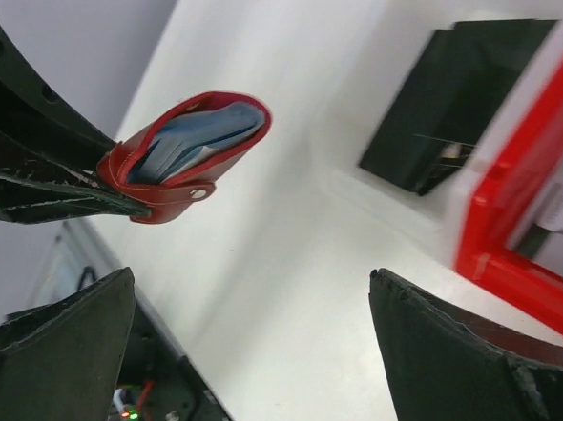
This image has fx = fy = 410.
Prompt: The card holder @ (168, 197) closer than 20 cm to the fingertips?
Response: yes

